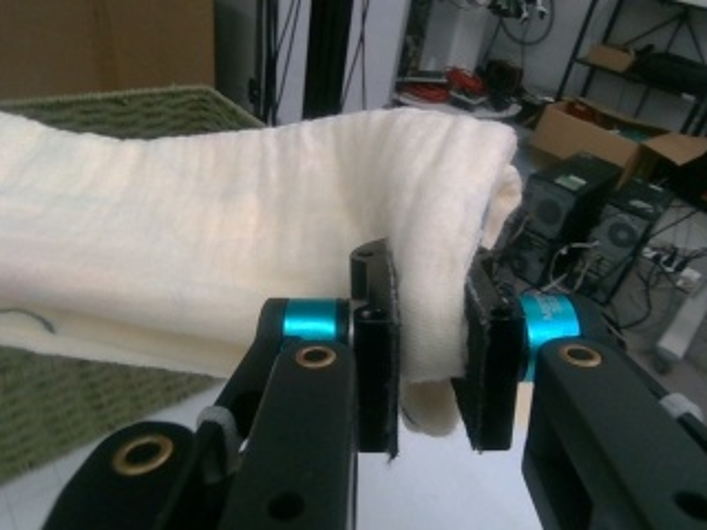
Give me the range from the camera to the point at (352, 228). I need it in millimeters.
127 millimeters
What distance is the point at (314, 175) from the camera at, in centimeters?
14.1 centimeters
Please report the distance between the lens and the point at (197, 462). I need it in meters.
0.054 meters
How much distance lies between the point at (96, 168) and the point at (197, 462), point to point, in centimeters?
13.7 centimeters
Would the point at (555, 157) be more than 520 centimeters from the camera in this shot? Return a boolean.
false
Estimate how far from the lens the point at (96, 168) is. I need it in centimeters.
16.0 centimeters
